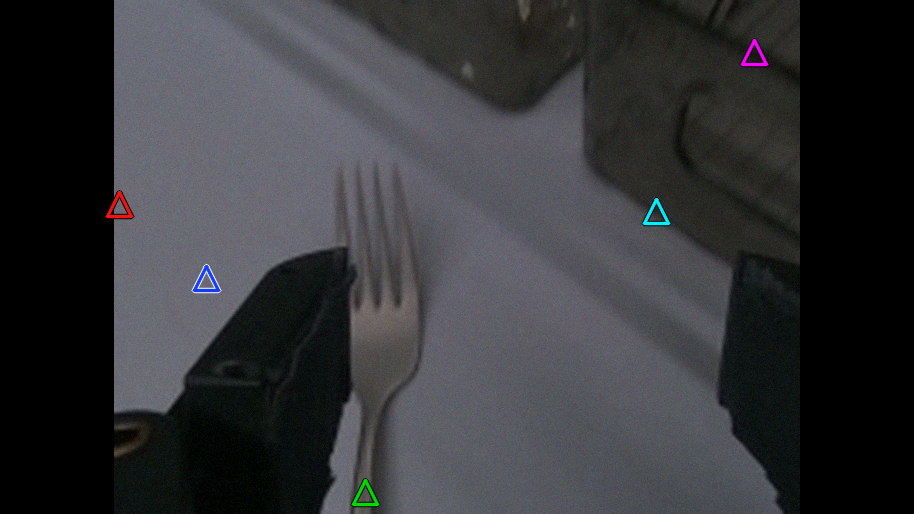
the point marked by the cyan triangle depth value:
8.2 inches.
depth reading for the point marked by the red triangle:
9.6 inches.
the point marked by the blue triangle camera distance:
8.9 inches.
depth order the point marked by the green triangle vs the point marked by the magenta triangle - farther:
The point marked by the green triangle.
